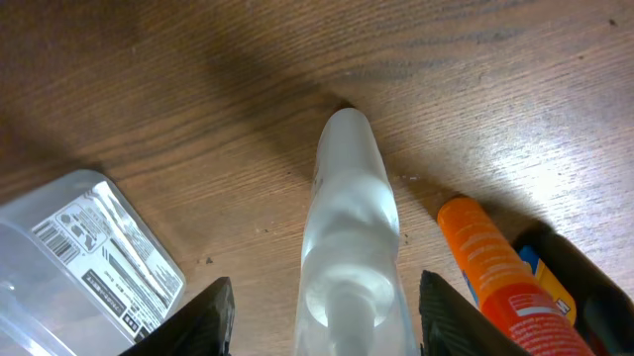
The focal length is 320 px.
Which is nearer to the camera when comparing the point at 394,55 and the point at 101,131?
the point at 394,55

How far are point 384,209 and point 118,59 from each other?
0.17m

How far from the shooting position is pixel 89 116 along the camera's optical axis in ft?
0.63

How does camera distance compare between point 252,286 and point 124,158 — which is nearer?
point 124,158

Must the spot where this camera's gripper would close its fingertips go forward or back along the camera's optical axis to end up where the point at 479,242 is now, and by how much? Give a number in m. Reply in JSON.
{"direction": "forward", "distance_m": 0.066}

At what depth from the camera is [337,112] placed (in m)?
0.18

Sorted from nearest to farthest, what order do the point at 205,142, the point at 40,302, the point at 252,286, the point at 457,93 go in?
the point at 40,302 → the point at 457,93 → the point at 205,142 → the point at 252,286

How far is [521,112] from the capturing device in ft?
0.57

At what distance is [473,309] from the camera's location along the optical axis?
7.2 centimetres

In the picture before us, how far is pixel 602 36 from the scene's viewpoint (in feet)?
0.51

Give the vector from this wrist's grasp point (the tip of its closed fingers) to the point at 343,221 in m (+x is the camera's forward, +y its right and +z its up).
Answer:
(0.009, 0.010, 0.021)

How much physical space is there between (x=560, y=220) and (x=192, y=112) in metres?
0.23

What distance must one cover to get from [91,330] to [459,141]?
8.49 inches

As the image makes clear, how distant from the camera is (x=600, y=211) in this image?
19.6cm

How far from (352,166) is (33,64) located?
0.19m

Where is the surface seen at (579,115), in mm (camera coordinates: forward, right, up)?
(172, 143, 33)

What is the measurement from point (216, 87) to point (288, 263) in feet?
0.42

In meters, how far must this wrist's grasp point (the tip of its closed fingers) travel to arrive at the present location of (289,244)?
0.13

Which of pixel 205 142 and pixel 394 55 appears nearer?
pixel 394 55

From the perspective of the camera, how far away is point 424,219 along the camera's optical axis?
20.7cm

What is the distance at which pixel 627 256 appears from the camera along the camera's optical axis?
209 mm

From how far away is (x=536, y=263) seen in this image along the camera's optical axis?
0.18 m

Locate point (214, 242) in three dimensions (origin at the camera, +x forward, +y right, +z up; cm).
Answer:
(22.7, -7.0, -4.7)

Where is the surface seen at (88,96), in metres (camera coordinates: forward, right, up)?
(0.187, -0.132, 0.047)

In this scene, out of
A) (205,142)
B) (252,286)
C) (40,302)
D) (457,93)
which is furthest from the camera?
(252,286)

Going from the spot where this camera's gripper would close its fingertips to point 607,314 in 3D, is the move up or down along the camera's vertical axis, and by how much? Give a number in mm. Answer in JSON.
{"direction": "down", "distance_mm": 29}

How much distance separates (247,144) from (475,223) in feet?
0.45
